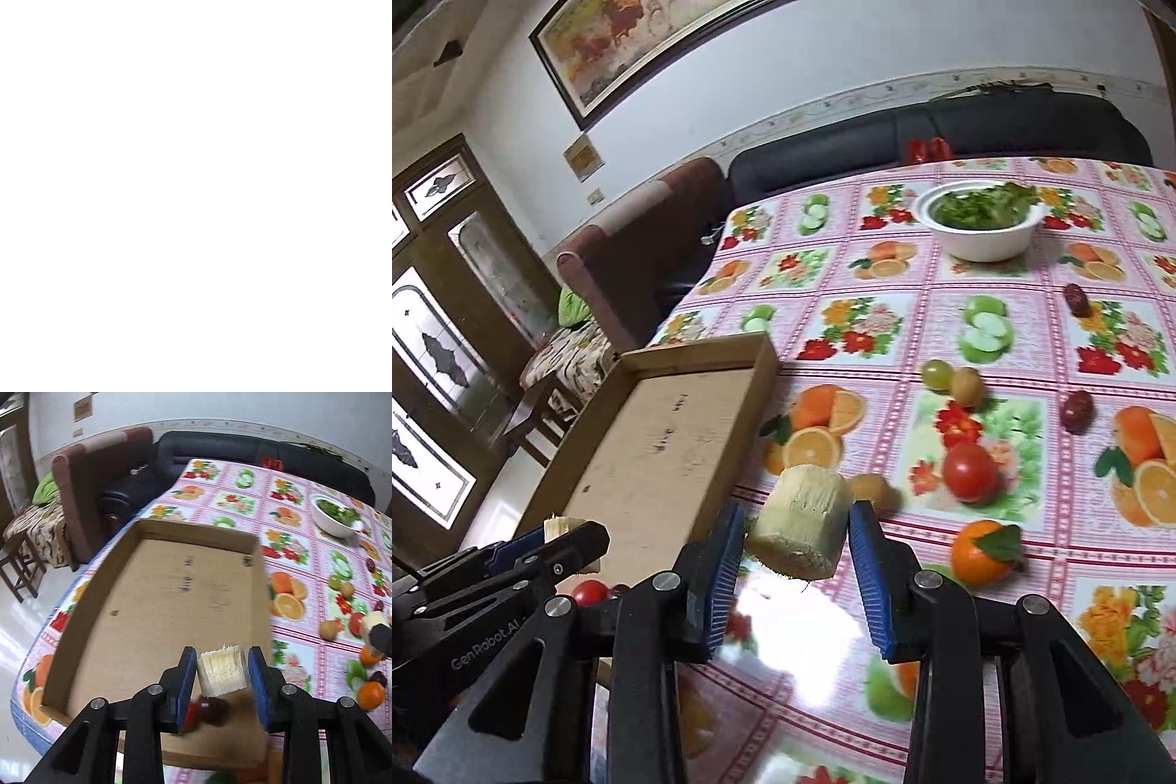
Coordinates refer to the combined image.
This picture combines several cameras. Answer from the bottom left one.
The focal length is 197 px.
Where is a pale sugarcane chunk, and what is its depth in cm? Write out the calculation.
Pixel: (223, 675)
Edge pixels: (198, 677), (246, 666)
Size in pixels = √((246 - 198)² + (677 - 666)²) = 49 px
Physical size ≈ 2.8 cm
Distance = focal length × physical size / size in pixels = 197 × 2.8 / 49 = 11.3 cm
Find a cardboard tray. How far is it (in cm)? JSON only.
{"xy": [97, 596], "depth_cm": 21.2}
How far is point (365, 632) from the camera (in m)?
0.138
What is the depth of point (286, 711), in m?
0.069
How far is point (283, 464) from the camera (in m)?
1.119
